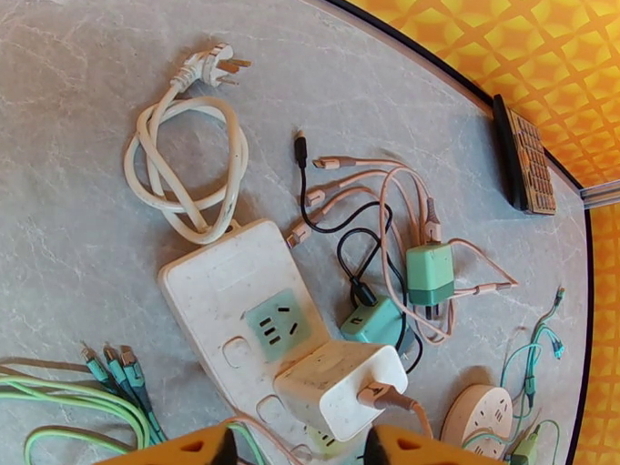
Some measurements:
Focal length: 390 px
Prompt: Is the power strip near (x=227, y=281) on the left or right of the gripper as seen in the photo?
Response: I'd say left.

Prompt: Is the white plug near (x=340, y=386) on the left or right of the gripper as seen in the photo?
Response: I'd say right.

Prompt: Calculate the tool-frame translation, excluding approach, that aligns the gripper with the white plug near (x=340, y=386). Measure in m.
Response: It's 0.021 meters right and 0.058 meters down.

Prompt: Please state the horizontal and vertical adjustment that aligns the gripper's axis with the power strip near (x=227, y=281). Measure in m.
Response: Go 0.040 meters left and 0.032 meters down.

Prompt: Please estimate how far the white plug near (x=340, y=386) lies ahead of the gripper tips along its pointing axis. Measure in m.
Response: Still 0.068 meters.

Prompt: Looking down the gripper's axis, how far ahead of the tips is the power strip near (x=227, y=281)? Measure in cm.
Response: The power strip near (x=227, y=281): 12.4 centimeters.

